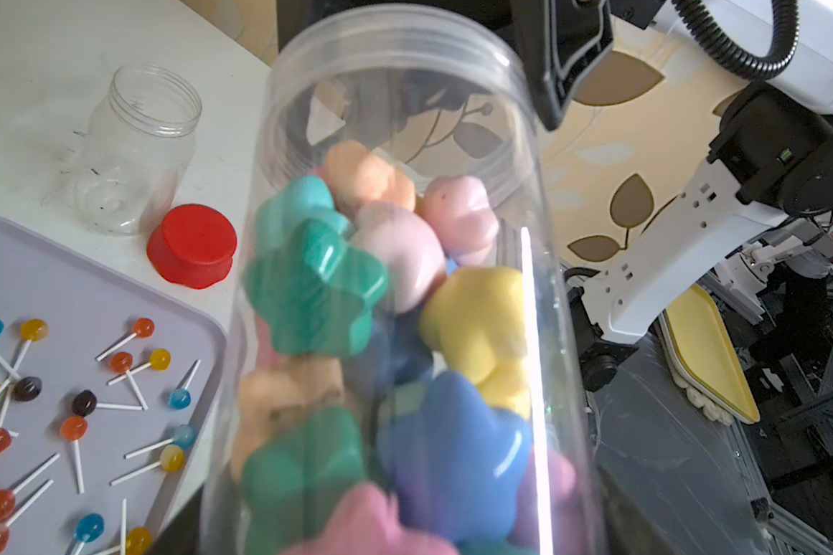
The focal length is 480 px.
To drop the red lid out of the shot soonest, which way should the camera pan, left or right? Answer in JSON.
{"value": "right"}
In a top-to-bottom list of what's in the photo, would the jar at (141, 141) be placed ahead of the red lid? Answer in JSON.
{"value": "yes"}
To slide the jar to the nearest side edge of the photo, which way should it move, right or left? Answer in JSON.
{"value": "left"}
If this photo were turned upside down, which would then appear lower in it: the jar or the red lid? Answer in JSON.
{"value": "the jar"}
